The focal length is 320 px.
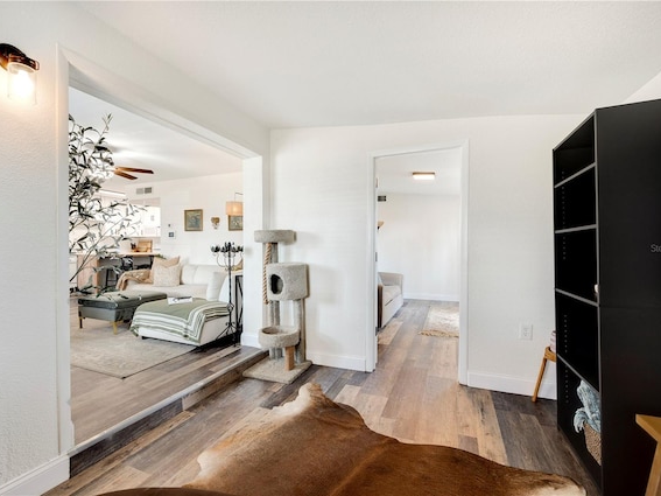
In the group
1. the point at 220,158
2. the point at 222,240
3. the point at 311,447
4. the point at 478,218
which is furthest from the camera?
the point at 222,240

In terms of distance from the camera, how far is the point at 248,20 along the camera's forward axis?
5.32ft

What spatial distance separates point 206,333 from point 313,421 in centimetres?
229

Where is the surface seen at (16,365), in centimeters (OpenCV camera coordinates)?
(-139, 52, 137)

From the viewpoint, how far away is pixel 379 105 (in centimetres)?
261

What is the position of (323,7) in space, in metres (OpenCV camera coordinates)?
(-0.04, -1.14, 1.53)

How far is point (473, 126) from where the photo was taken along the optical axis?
281 cm

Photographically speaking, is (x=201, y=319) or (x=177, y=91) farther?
(x=201, y=319)

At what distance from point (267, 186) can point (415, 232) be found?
4.45m

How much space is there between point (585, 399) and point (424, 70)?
2.11 metres

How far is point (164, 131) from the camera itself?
11.3 ft

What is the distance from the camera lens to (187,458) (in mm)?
1764

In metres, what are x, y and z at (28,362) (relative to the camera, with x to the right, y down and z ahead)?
(-1.37, 0.52, 1.41)

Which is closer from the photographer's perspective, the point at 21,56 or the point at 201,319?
the point at 21,56

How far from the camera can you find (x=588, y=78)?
211cm

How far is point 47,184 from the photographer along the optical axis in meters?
1.48

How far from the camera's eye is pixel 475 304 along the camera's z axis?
2.81m

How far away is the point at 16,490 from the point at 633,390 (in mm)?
2752

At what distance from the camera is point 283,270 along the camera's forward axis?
3005 millimetres

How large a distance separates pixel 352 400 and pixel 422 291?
15.8 feet

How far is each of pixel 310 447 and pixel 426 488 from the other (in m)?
0.41

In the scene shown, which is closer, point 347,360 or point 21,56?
point 21,56

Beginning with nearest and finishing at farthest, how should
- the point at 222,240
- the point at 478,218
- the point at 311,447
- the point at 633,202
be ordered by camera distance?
the point at 311,447
the point at 633,202
the point at 478,218
the point at 222,240
